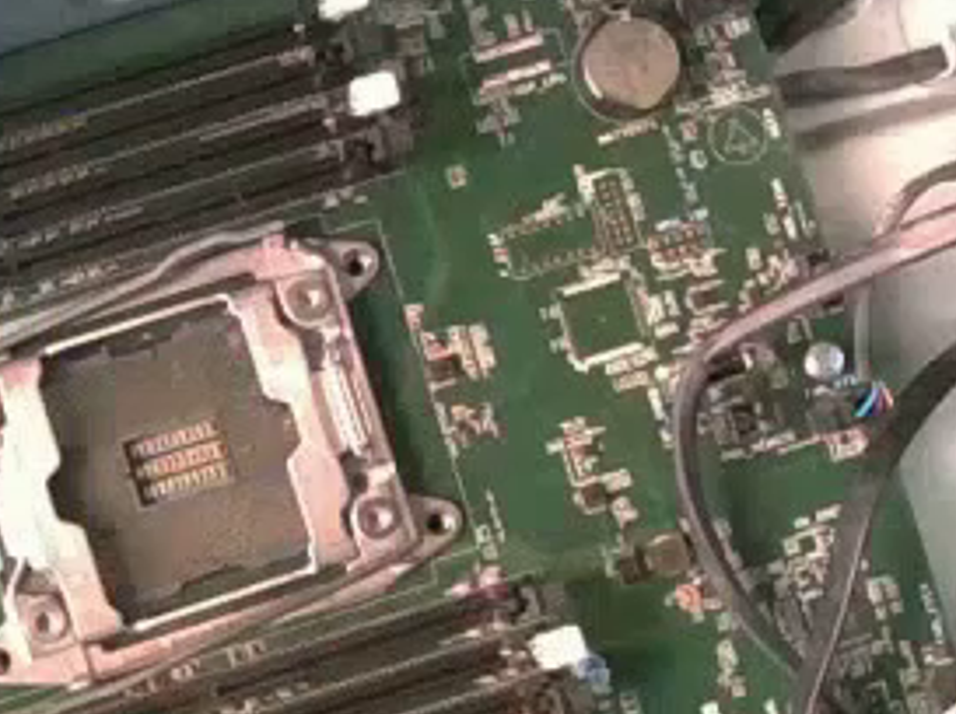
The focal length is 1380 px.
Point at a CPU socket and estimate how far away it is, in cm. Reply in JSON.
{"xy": [173, 435], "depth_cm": 28.7}
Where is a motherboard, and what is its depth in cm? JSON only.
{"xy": [8, 537], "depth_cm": 28.5}
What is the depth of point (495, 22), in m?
0.29
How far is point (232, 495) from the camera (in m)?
0.28
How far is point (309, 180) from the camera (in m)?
0.29
